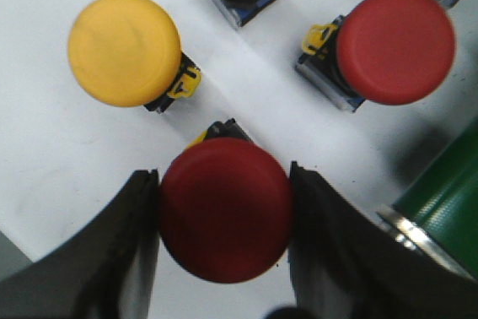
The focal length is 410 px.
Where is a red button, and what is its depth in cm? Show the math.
Pixel: (227, 211)
Edges: (174, 159), (277, 261)
Apparent size = √((277 − 174)² + (261 − 159)²) = 145 px
True size ≈ 3.9 cm
Depth = focal length × true size ÷ apparent size = 410 × 3.9 ÷ 145 = 11.0 cm
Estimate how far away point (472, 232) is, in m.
0.142
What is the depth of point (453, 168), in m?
0.147
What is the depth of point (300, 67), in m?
0.199
